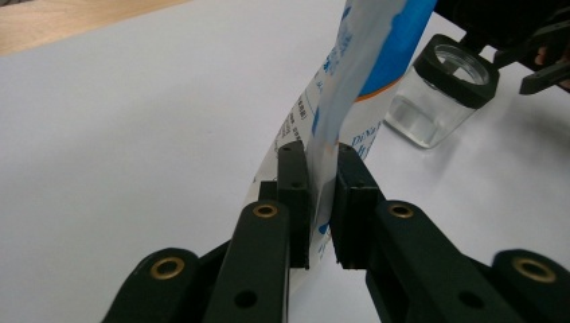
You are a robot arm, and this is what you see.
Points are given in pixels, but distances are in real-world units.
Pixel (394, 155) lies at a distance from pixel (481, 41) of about 144 millimeters.
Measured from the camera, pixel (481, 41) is 290 millimeters away.
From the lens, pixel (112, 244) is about 179 millimeters away.
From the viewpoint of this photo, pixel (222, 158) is 236 millimeters away.
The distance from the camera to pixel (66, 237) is 174 millimeters.
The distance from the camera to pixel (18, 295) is 153 millimeters.
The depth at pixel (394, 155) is 294 millimeters.
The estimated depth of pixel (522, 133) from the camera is 383 millimeters.
